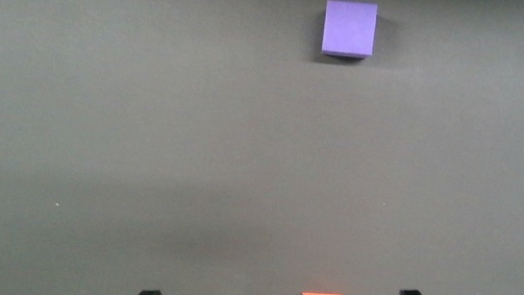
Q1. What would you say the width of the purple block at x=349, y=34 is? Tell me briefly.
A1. The real-world width of the purple block at x=349, y=34 is close to 61 mm.

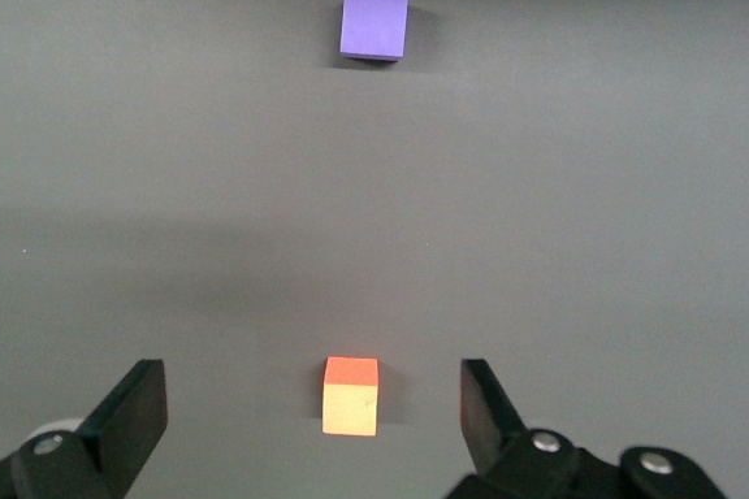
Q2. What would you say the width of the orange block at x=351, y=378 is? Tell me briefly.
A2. The real-world width of the orange block at x=351, y=378 is close to 58 mm.

